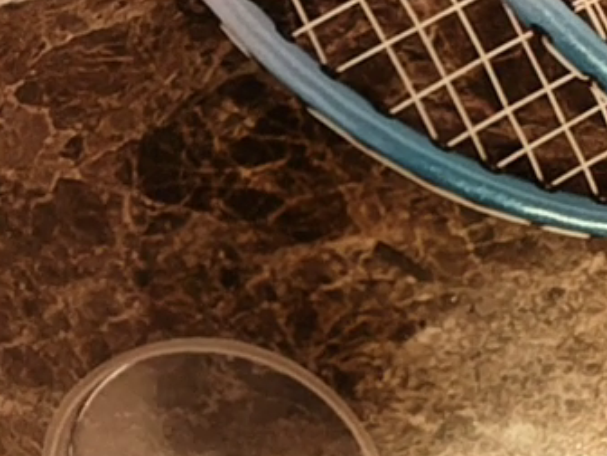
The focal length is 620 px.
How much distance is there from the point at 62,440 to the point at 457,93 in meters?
0.101

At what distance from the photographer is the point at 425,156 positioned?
0.098 meters

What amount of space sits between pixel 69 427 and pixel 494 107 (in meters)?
0.101

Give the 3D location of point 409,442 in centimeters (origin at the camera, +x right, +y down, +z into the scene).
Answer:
(2.0, 4.2, 11.5)

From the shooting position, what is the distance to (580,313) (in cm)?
11.2

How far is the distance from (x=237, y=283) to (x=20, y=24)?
6.4 cm

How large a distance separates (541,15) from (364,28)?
33 mm

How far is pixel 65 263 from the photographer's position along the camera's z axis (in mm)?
110

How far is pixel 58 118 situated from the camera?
0.107 meters

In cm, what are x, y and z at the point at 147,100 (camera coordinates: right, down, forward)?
(-2.8, -2.3, 10.7)

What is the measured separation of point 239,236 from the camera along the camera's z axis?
0.360ft

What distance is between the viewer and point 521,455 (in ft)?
0.379

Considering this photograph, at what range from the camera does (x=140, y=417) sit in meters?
0.114

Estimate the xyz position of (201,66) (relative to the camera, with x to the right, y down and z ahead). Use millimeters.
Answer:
(-18, -28, 106)

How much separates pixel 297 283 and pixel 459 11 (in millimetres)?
55

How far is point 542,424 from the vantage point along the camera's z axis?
11.5 centimetres

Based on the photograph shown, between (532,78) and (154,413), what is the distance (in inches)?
3.71

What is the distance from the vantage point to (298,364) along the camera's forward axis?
113 mm
